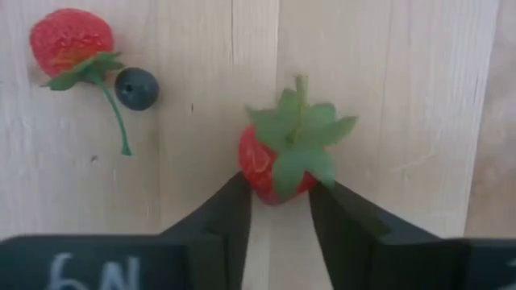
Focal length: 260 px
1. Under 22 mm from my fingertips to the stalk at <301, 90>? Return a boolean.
false
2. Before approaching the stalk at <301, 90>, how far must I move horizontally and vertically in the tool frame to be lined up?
right: 8 mm, then up: 38 mm
